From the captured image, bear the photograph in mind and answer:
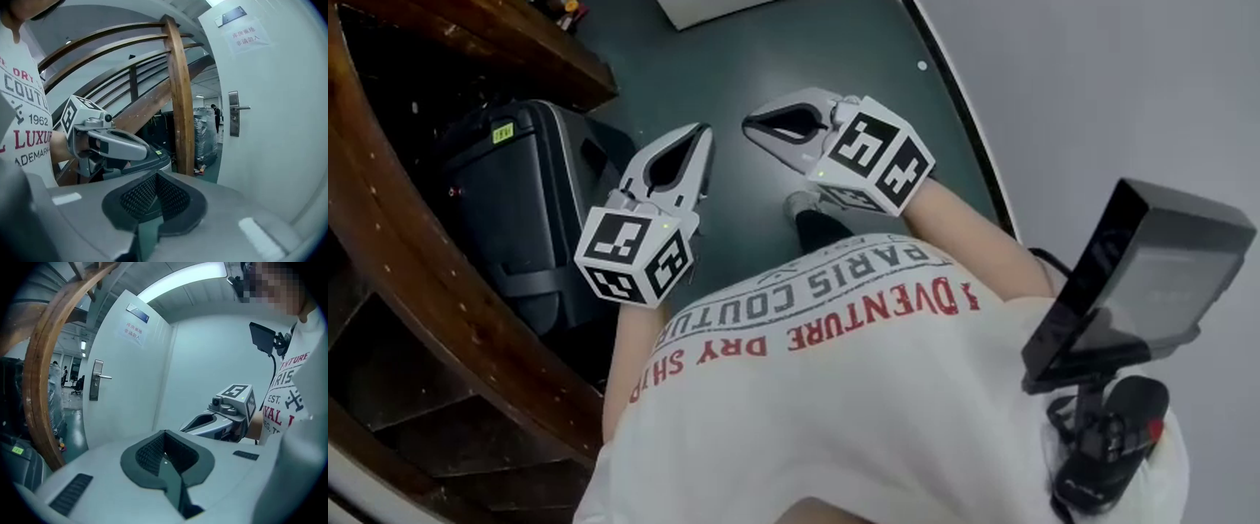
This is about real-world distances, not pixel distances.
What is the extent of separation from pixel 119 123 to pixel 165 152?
0.450 m

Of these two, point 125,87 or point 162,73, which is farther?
point 162,73

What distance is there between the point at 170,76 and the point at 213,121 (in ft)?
3.407

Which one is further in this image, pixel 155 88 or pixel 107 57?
pixel 107 57

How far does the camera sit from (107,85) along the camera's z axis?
1.563 meters

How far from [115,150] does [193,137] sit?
89.1cm

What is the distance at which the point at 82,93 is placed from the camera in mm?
368

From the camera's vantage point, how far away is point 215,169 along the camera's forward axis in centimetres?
135.6

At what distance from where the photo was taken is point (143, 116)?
739 millimetres

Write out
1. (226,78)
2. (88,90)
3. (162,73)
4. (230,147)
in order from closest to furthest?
(88,90)
(226,78)
(230,147)
(162,73)

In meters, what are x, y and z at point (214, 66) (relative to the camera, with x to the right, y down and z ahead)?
(1.483, -1.856, 1.970)

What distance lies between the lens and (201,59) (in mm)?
1252

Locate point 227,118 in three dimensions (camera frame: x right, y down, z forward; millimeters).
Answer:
(510, -96, 607)

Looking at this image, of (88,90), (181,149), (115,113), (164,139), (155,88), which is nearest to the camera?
(88,90)

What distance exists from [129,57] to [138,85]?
2.702 feet

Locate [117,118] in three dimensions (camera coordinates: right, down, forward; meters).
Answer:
(-0.354, -0.098, 0.607)

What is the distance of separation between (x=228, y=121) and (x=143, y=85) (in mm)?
2034

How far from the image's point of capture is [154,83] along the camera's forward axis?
7.074 feet

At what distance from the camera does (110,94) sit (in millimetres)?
1643

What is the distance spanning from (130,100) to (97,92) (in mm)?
791

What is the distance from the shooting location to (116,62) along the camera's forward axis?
63.98 inches

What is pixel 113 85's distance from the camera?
5.426 feet
